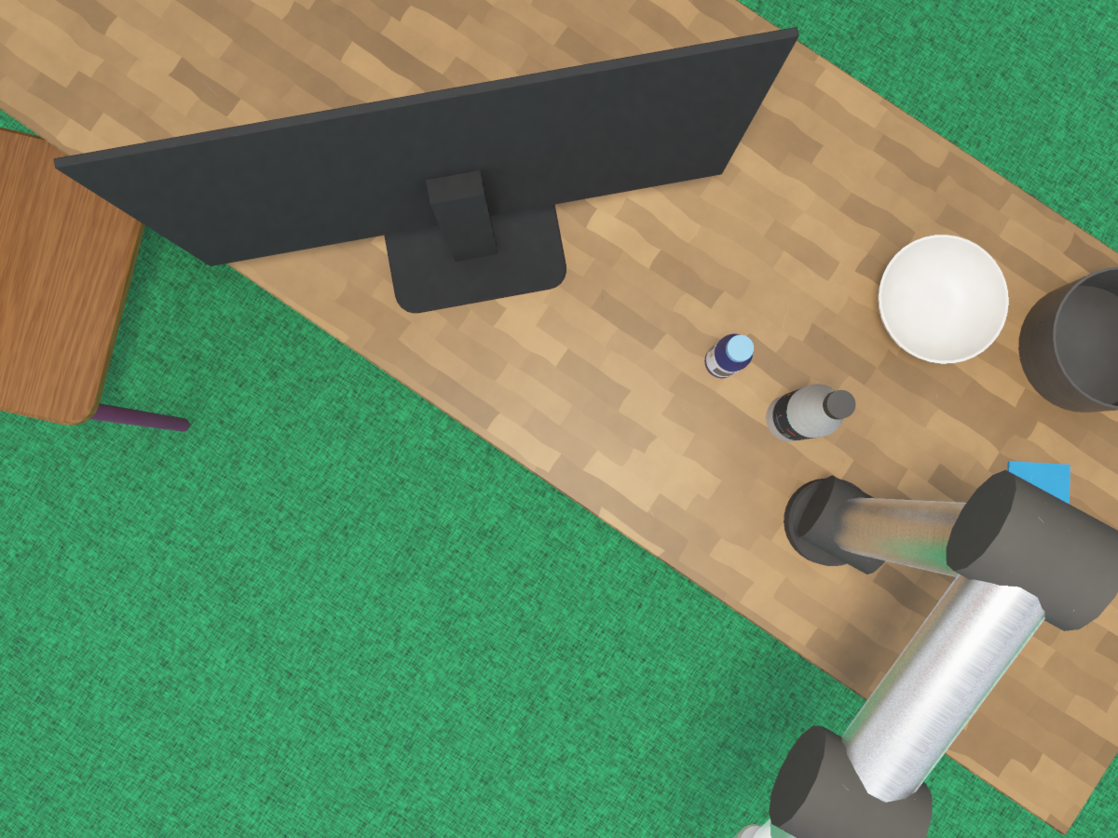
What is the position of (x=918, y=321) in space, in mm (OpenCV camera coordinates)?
(456, -124, 1301)

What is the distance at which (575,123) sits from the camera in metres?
0.95

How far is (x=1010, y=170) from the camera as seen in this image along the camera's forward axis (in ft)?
6.93

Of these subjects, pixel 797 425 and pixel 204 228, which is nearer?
pixel 204 228

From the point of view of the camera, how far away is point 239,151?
2.831 feet

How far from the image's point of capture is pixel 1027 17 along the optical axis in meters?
2.13

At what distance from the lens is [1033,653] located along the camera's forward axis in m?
1.28

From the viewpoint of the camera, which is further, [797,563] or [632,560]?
[632,560]

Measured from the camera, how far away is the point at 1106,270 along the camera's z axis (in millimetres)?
1214

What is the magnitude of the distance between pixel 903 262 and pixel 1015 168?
1026 millimetres

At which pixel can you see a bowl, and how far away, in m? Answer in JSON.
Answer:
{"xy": [943, 299], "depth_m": 1.303}

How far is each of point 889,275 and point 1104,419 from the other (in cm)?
33.4

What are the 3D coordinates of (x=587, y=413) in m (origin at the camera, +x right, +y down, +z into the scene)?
(0.036, -0.006, 1.294)

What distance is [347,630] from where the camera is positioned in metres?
2.04

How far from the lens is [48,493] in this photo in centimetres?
205.6

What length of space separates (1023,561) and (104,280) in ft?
4.67

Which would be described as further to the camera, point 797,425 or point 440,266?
point 440,266

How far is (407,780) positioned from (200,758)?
1.350ft
